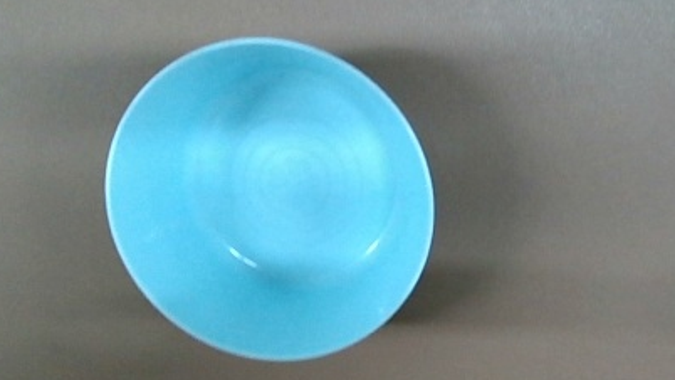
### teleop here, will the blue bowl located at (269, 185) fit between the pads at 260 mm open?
Yep.

